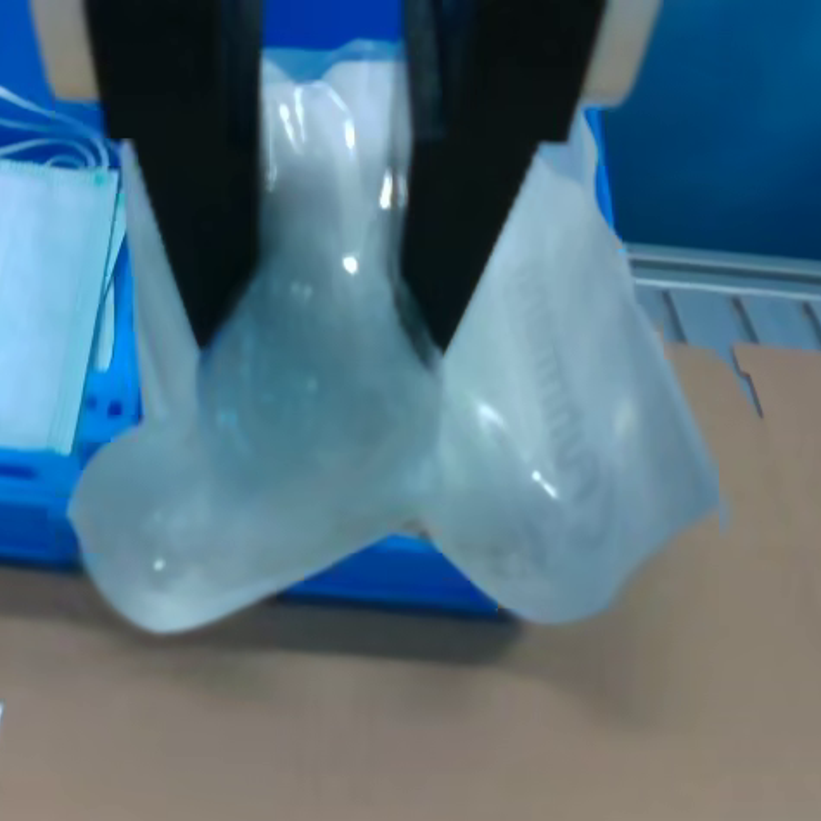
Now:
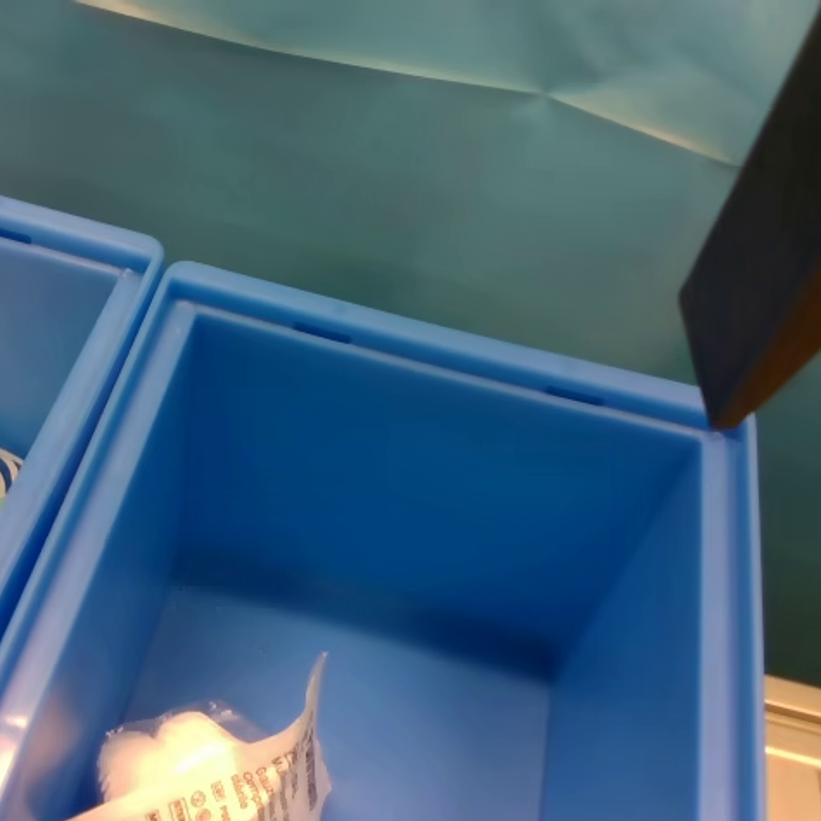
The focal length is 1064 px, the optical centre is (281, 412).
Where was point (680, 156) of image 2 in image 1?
out of view
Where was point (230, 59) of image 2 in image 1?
out of view
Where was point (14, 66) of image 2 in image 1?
out of view
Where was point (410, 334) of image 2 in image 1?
out of view
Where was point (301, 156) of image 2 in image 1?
out of view
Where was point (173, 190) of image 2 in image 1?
out of view
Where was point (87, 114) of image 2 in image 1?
out of view
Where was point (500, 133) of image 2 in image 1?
out of view
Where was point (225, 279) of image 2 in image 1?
out of view
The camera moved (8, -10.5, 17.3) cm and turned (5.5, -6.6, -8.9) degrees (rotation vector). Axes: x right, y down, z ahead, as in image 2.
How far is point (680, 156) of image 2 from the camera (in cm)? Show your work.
Same point in image 1: out of view, so can't triangulate
Depth ≈ 38.9 cm
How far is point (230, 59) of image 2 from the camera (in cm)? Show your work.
Same point in image 1: out of view, so can't triangulate
Depth ≈ 39.9 cm
